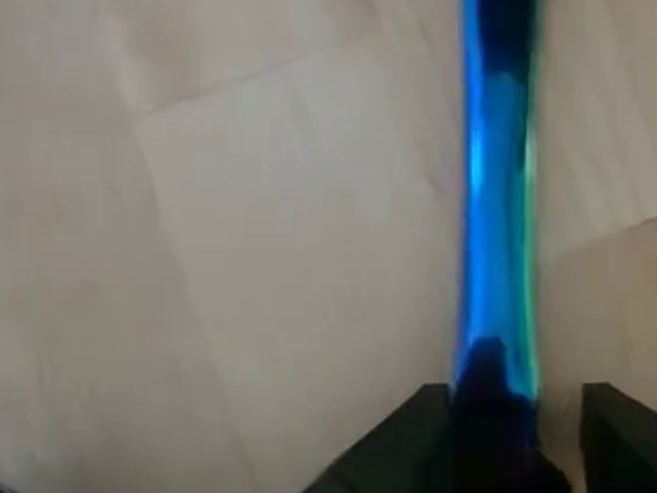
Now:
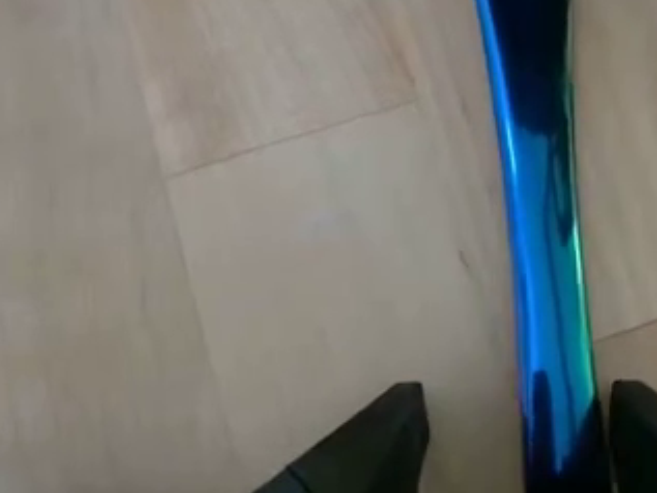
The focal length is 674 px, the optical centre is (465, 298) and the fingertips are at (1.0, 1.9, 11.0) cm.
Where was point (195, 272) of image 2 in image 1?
[168, 212]
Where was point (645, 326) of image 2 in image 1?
[615, 234]
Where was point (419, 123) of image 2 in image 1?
[382, 49]
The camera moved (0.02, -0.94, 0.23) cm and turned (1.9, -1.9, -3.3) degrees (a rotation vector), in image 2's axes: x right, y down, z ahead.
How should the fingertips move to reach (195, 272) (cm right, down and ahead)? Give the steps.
Match in image 1: (168, 212)
Lens distortion: small
Corrected for the turn = (168, 212) rotated by (-1.9, 1.9, 3.3) degrees = (200, 220)
Parallax in y = 220 - 272 = -52 px
Pixels from centre = 220 - 298 = -78 px
Depth = (focal length * move down - pixels from centre * move ahead) / parallax = (674 * (-0.94) - (-78) * 0.23) / (-52) = (-633.56 - (-17.94)) / (-52) = -615.62 / (-52) = 11.8 cm
Right of the camera = (x - centre x) * depth / focal length = (195 - 465) * 11.8 / 674 = -4.7 cm
Down from the camera = (y - centre y) * depth / focal length = (272 - 298) * 11.8 / 674 = -0.5 cm
From the fingertips = (right, down, depth) - fingertips = (-4.7, -0.5, 11.8) - (1.0, 1.9, 11.0) = (-5.7, -2.4, 0.8) cm
Between the fingers? no
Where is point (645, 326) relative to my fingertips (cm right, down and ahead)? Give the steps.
Match in image 1: (615, 234)
Lens distortion: small
Corrected for the turn = (615, 234) rotated by (-1.9, 1.9, 3.3) degrees = (641, 265)
Parallax in y = 265 - 326 = -61 px
Pixels from centre = 265 - 298 = -33 px
Depth = (focal length * move down - pixels from centre * move ahead) / parallax = (674 * (-0.94) - (-33) * 0.23) / (-61) = (-633.56 - (-7.59)) / (-61) = -625.97 / (-61) = 10.3 cm
Right of the camera = (x - centre x) * depth / focal length = (645 - 465) * 10.3 / 674 = 2.8 cm
Down from the camera = (y - centre y) * depth / focal length = (326 - 298) * 10.3 / 674 = 0.4 cm
From the fingertips = (right, down, depth) - fingertips = (2.8, 0.4, 10.3) - (1.0, 1.9, 11.0) = (1.8, -1.5, -0.7) cm
Between the fingers? maybe
